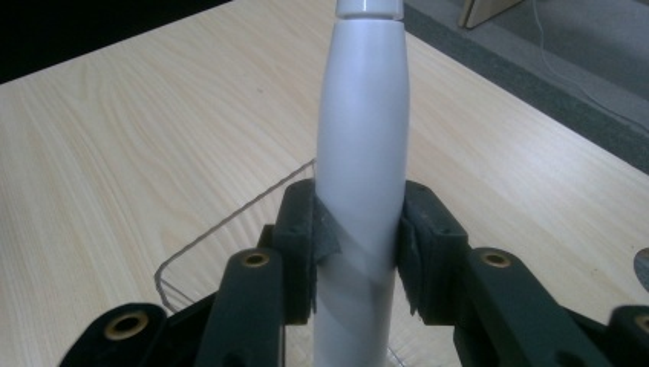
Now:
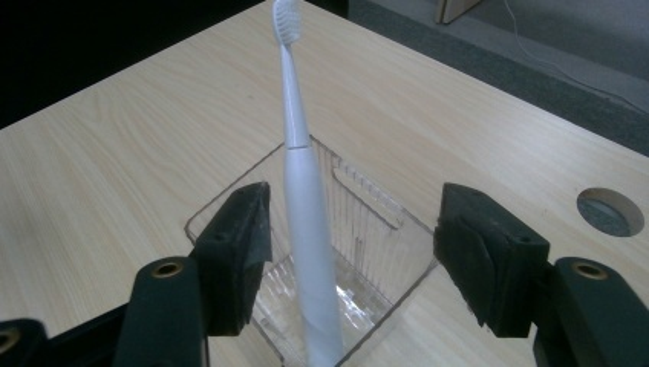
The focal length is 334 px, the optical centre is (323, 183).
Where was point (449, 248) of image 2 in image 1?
on the gripper
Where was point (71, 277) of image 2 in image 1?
[22, 289]
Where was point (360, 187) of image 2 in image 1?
hidden
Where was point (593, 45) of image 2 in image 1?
[619, 67]
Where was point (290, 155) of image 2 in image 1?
hidden
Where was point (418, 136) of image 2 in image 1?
[449, 160]
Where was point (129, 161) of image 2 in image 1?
[111, 151]
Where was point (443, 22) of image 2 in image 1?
[466, 26]
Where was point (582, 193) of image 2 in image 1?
[638, 252]
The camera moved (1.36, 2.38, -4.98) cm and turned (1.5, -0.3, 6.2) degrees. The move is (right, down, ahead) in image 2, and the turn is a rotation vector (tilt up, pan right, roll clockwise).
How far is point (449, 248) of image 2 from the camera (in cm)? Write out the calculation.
Match in image 1: it moves with the camera, so can't triangulate
Depth ≈ 9.1 cm
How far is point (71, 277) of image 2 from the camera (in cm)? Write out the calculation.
Match in image 1: (22, 289)
Lens distortion: small
Without the rotation = (22, 289) rotated by (-1.5, 0.3, -6.2) degrees = (36, 330)
Disparity in y = 330 - 277 = 53 px
Pixels from centre = 330 - 183 = 147 px
Depth = (focal length × move down - pixels from centre × move ahead) / disparity = (334 × 2.38 - 147 × (-4.98)) / 53 = (794.92 - (-732.06)) / 53 = 1526.98 / 53 = 28.8 cm
